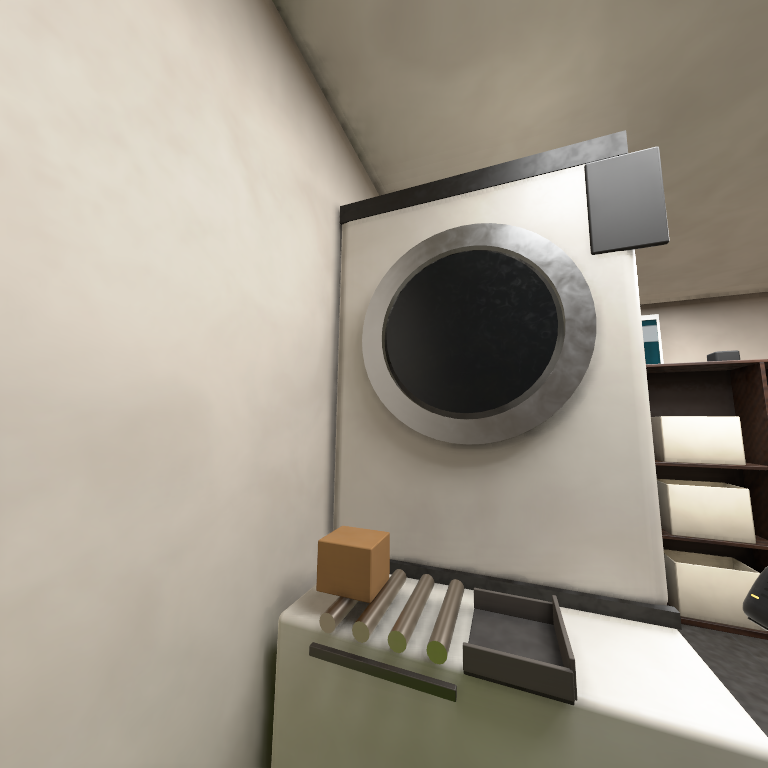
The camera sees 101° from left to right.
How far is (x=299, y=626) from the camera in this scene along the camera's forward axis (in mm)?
827

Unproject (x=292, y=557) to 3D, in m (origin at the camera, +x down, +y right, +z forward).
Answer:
(0.553, -0.292, 1.007)

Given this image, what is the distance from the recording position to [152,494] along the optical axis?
2.026 feet

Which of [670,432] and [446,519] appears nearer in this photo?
[446,519]

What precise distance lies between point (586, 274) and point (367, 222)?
33.23 inches

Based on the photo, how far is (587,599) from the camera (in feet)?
2.89

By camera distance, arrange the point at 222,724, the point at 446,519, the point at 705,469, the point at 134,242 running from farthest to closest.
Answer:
1. the point at 705,469
2. the point at 446,519
3. the point at 222,724
4. the point at 134,242

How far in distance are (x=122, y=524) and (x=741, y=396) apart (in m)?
3.70

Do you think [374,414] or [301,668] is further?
[374,414]

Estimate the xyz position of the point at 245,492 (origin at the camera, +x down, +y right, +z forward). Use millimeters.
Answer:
(287, -366, 836)

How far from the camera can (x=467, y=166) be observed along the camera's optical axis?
1.65 meters

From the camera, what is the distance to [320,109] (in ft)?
4.16

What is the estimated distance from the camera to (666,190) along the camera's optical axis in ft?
5.90

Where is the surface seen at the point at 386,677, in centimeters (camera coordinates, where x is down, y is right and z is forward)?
(62.2, 0.5, 67.0)

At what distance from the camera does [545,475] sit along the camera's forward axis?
3.193 feet

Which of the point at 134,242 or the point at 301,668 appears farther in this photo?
the point at 301,668

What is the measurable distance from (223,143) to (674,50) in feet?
5.23

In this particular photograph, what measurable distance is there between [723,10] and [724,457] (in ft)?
8.21

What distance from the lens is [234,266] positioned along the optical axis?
0.83 meters

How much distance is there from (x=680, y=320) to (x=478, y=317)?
363.8 centimetres

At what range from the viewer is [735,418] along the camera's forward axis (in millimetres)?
2254

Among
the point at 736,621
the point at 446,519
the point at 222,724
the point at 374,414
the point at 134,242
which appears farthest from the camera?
the point at 736,621

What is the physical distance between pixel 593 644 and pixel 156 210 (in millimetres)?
1369
